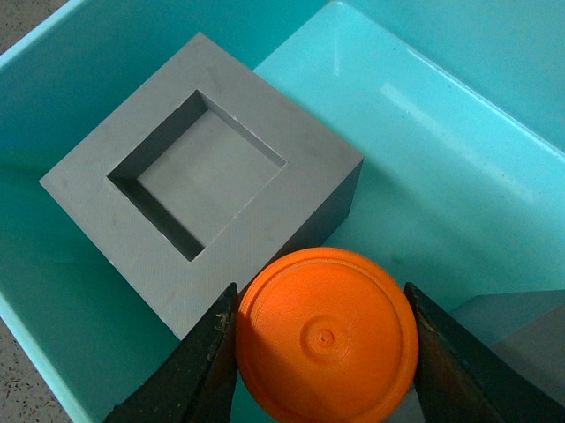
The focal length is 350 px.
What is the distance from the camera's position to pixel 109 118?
139 mm

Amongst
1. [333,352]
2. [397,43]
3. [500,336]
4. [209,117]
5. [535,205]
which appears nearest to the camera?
[333,352]

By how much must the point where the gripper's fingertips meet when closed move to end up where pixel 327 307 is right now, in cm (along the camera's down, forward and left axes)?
(0.0, -1.5, -0.3)

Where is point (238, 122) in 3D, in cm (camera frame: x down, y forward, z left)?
(-3.6, 13.3, 1.7)

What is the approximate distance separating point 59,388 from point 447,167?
7.96 inches

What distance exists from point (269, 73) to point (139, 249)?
155 mm

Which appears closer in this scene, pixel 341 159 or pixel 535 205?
pixel 341 159

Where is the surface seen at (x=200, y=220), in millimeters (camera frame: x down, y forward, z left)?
(2, 138, 32)

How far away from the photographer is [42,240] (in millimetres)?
141

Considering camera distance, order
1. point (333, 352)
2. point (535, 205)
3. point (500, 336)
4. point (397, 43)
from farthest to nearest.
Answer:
point (397, 43) → point (535, 205) → point (500, 336) → point (333, 352)

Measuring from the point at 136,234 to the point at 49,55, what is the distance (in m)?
0.081

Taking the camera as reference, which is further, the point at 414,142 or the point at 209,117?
the point at 414,142

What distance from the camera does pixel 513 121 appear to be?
7.97 inches

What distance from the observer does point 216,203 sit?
0.139 meters

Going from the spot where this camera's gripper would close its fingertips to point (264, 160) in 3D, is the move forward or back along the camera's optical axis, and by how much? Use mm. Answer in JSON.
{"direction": "forward", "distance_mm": 39}

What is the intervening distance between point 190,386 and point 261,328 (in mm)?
26

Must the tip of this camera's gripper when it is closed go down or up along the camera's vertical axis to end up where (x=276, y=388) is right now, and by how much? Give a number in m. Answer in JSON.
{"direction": "down", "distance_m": 0.018}

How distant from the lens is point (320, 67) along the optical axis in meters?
0.226

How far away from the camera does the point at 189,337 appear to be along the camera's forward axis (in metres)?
0.075

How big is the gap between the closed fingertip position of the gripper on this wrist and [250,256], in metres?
0.028

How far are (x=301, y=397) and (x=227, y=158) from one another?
0.096m

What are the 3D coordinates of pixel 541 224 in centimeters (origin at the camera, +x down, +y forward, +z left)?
(0.5, 18.7, -13.9)

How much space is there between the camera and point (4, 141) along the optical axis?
14.6 cm

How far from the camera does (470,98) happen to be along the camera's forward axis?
0.686ft

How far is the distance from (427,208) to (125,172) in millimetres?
155

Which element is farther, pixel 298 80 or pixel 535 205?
pixel 298 80

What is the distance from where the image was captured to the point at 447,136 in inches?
8.08
